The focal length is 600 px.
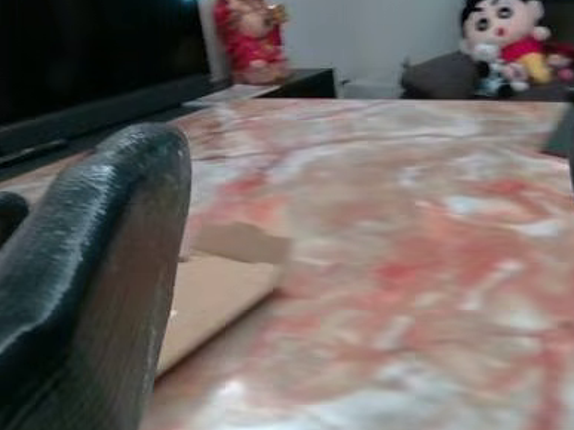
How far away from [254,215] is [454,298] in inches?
9.64

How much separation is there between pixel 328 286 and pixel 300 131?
0.47 m

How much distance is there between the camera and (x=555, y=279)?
41.1 centimetres

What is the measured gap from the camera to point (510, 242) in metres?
0.47

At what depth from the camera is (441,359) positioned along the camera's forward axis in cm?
35.1

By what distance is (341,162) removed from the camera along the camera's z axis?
0.71 m

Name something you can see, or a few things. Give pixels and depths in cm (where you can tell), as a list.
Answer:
- television (11, 0)
- cardboard (218, 288): 43.1 cm

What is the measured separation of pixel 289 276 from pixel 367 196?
0.548 feet

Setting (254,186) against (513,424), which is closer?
(513,424)

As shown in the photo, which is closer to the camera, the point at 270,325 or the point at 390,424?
the point at 390,424

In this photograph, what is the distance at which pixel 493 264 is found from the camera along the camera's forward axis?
0.44 meters

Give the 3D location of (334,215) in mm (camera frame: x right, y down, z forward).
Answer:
(45, 0, 567)

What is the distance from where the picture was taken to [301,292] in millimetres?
444

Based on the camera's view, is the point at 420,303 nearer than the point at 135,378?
No

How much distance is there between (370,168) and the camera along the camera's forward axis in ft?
2.24

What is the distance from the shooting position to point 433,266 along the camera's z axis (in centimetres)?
45.1

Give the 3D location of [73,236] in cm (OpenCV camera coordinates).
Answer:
(-2.2, 0.2, 6.4)

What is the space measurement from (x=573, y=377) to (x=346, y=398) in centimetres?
12.3
